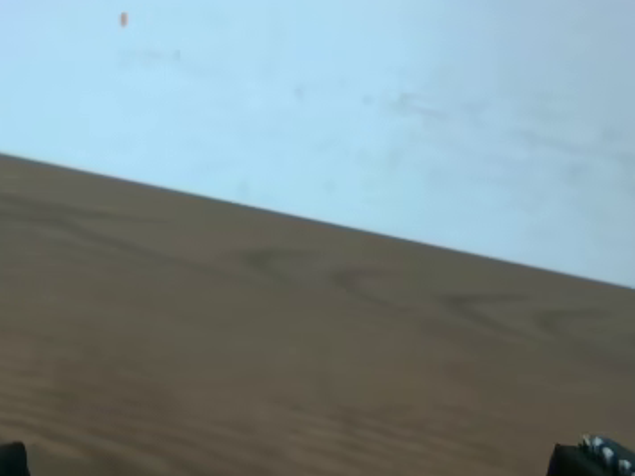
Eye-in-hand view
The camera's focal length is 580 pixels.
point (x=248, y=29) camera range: 0.551m
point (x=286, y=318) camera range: 0.485m
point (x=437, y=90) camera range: 0.573m
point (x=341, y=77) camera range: 0.570m
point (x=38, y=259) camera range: 0.479m
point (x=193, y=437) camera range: 0.360m
